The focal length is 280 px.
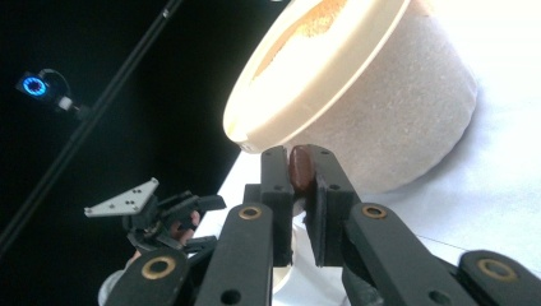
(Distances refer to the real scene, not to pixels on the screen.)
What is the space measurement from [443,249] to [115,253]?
1.22 metres

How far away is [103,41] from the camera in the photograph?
3.450ft

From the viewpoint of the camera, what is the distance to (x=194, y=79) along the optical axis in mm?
1226

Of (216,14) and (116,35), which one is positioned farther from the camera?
(216,14)

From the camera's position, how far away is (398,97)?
0.18 meters

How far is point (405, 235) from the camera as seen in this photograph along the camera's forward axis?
0.204ft

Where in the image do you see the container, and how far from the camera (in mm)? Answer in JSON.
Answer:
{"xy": [371, 96], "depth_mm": 174}

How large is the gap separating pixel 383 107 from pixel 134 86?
1140 millimetres

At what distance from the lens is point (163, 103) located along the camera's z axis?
3.836 feet

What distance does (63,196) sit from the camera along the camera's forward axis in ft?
3.31

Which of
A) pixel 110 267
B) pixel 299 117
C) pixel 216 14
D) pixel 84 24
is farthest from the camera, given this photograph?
pixel 216 14

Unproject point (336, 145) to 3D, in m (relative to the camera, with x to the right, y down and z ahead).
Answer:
(0.047, -0.005, 0.197)

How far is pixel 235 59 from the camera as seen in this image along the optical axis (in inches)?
51.66

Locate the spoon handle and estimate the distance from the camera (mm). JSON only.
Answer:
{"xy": [300, 170], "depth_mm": 94}

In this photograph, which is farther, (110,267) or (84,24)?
(110,267)

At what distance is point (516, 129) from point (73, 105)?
122.6cm

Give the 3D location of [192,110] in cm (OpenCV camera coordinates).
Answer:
(-34.5, -18.7, 122.8)

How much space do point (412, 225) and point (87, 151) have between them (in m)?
1.15

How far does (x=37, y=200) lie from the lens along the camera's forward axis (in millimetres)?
976
